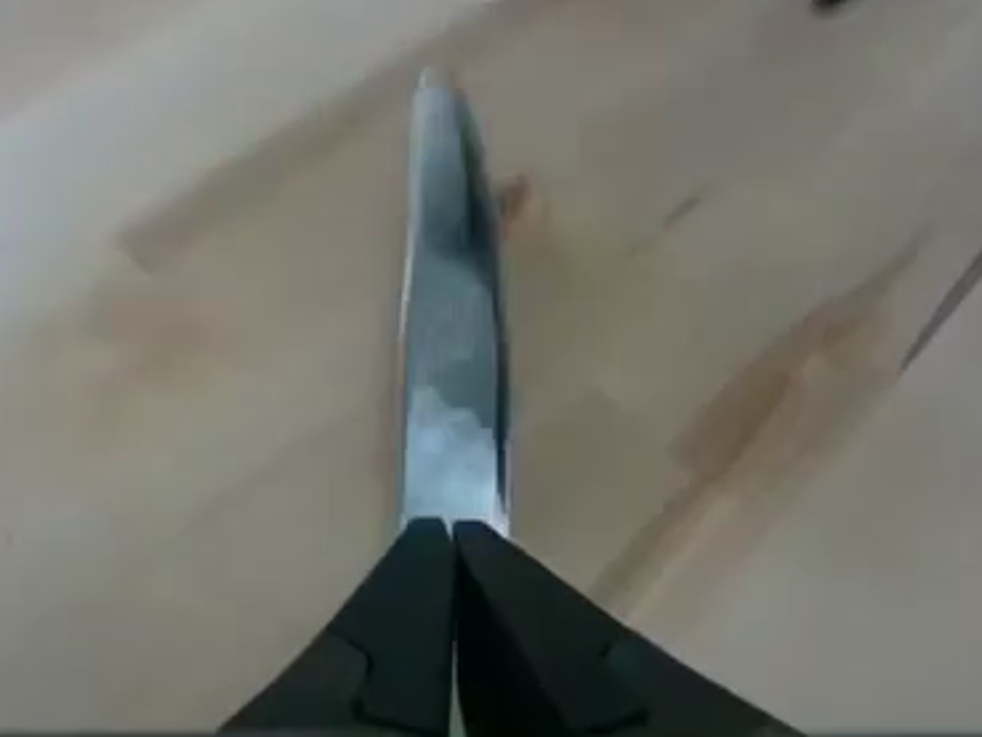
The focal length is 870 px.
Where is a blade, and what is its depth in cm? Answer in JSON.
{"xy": [435, 493], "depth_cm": 15.1}
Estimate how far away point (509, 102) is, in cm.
20.2
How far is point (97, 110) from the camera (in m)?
0.194
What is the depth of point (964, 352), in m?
0.177
